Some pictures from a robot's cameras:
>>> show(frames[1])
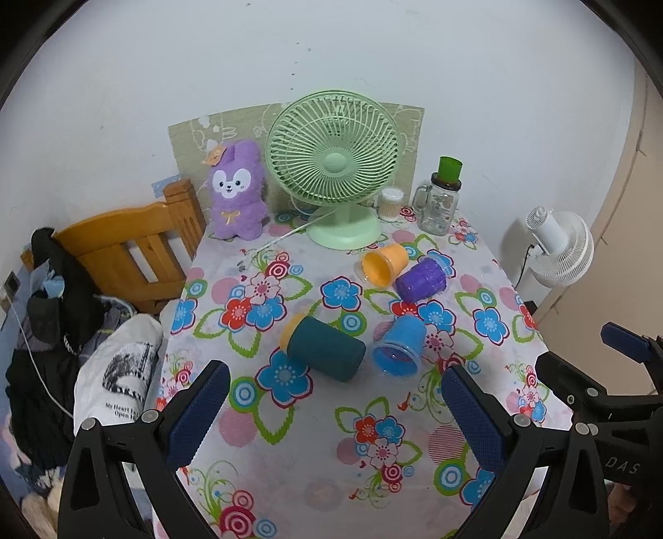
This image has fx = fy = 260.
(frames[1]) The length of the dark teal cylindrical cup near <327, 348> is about 10.1 centimeters.
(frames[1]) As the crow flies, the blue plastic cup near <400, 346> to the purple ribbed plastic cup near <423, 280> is 15.1 centimeters.
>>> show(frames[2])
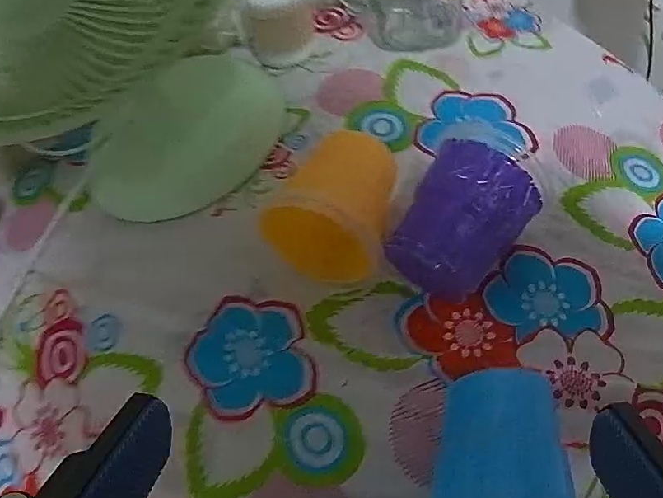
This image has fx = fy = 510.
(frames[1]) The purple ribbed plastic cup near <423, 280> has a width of 6.0 centimeters.
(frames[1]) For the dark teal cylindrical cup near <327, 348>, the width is 6.6 centimeters.
